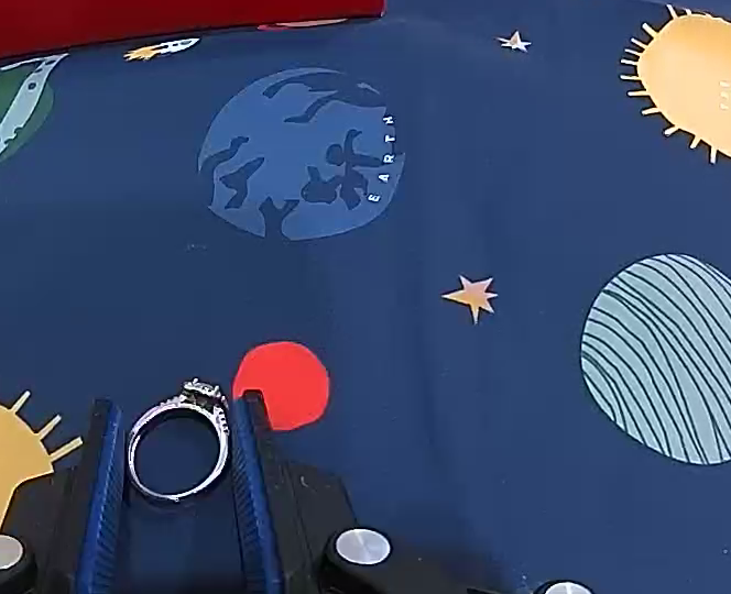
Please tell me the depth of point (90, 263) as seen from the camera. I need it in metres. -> 0.15 m
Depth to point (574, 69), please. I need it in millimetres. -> 185 mm
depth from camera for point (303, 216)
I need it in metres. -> 0.15 m
